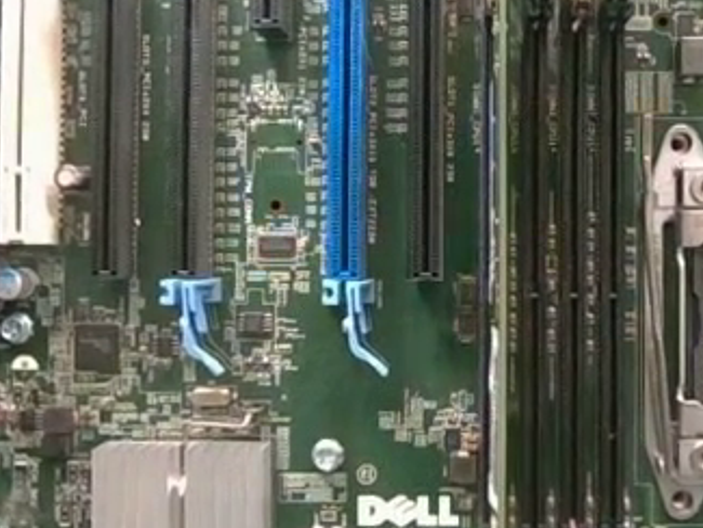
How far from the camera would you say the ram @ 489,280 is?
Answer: 0.22 metres
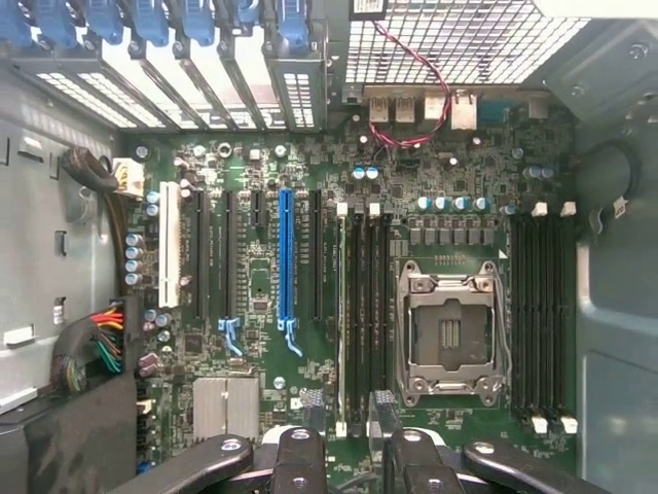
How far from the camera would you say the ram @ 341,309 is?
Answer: 0.28 metres
